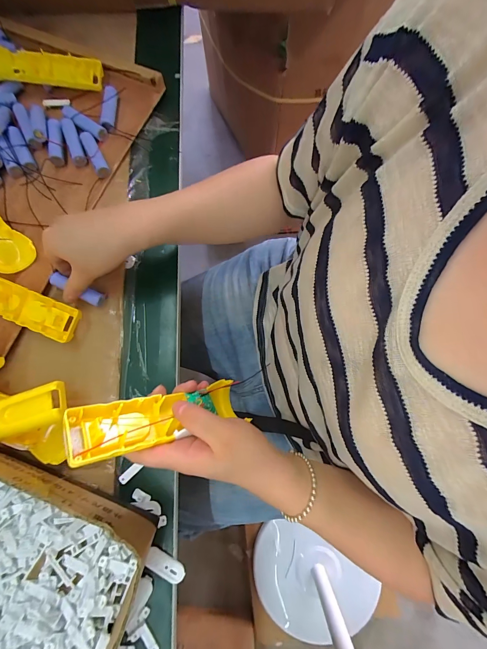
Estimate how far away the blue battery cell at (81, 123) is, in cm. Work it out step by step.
Edges: (62, 108), (105, 136)
Physical size ≈ 7.2 cm
Size in pixels = sqrt((105 - 62)^2 + (136 - 108)^2) = 51 px
Focal length ≈ 290 px
Depth = focal length * physical size / size in pixels = 290 * 7.2 / 51 = 40.9 cm
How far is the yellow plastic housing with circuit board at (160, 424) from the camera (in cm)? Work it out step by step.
Edges: (64, 439), (232, 408)
Physical size ≈ 15.2 cm
Size in pixels = sqrt((232 - 64)^2 + (439 - 408)^2) = 171 px
Depth = focal length * physical size / size in pixels = 290 * 15.2 / 171 = 25.8 cm
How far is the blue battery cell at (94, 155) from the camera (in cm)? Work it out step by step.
Edges: (82, 131), (106, 177)
Physical size ≈ 7.1 cm
Size in pixels = sqrt((106 - 82)^2 + (177 - 131)^2) = 52 px
Depth = focal length * physical size / size in pixels = 290 * 7.1 / 52 = 39.6 cm
